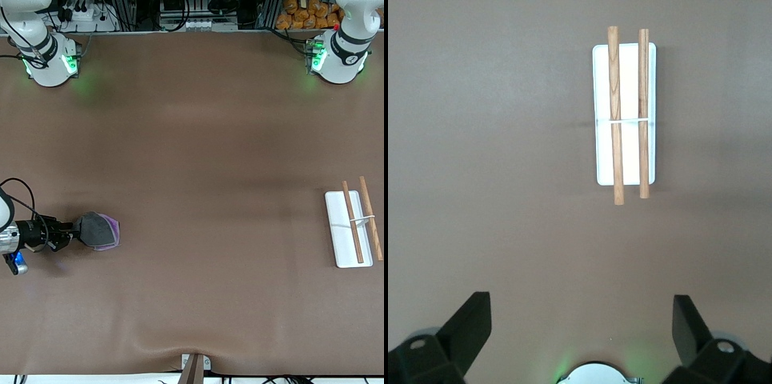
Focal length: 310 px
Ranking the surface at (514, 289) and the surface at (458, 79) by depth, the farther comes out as the surface at (514, 289).
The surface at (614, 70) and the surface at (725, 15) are 9 inches apart.
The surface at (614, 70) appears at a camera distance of 16 inches.
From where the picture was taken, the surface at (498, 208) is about 24 inches away.
